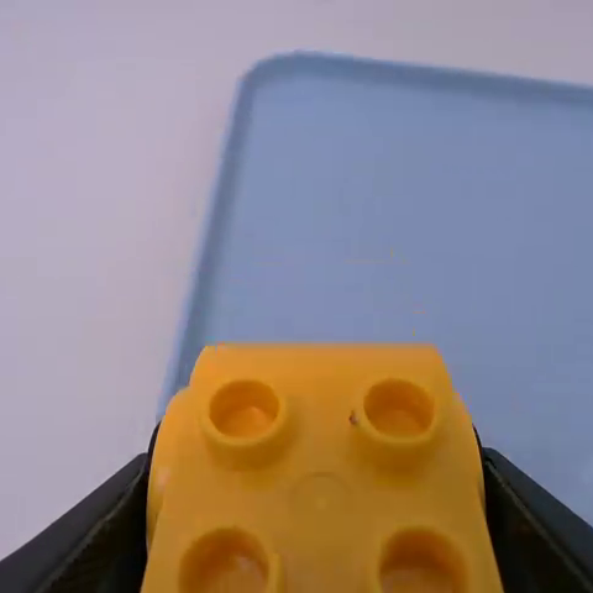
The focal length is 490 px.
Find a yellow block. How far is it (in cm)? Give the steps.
Pixel: (320, 463)
Endpoints: (151, 468), (481, 468)
Size in pixels = 481 - 151 = 330 px
True size ≈ 5.3 cm
Distance = focal length × true size / size in pixels = 490 × 5.3 / 330 = 7.9 cm
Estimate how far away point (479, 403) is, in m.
0.165
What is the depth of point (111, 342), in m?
0.170
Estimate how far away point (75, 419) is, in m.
0.154
